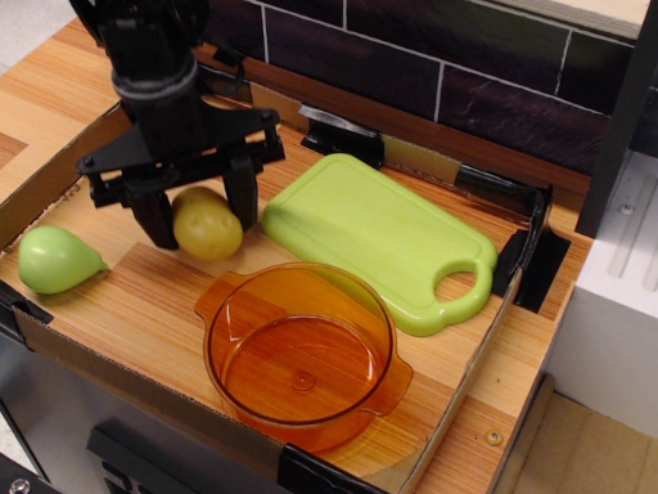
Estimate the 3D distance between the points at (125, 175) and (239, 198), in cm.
6.0
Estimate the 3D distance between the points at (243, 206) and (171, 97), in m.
0.088
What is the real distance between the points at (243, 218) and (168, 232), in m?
0.040
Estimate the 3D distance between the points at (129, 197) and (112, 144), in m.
0.028
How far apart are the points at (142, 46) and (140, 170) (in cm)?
8.2
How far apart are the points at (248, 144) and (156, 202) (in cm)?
5.6
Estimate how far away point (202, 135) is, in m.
0.381
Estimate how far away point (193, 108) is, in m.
0.368
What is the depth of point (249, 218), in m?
0.426
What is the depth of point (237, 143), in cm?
40.1
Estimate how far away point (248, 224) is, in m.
0.430
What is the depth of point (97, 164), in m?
0.386
